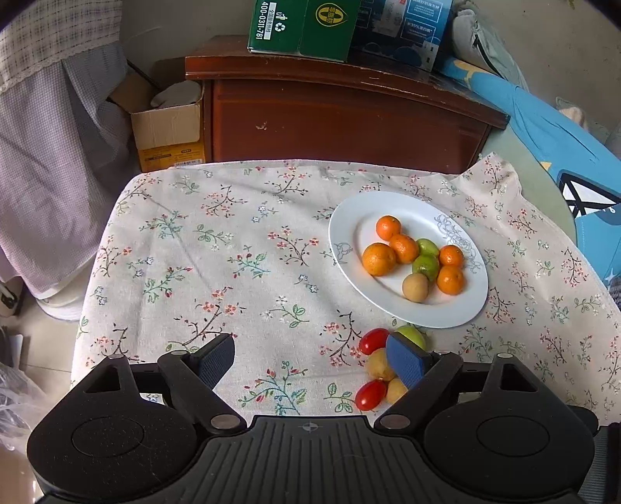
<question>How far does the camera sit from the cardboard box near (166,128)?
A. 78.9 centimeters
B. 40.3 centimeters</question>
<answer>B.</answer>
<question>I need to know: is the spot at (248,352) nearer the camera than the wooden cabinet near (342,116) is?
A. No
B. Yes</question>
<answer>B.</answer>
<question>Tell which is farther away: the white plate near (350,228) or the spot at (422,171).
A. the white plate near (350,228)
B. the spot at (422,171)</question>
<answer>B.</answer>
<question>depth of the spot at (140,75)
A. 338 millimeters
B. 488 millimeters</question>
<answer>B.</answer>
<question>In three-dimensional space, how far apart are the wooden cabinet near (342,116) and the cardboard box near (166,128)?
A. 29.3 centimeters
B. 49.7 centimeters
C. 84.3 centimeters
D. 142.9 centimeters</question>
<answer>A.</answer>
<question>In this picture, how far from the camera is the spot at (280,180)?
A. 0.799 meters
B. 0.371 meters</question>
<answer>B.</answer>
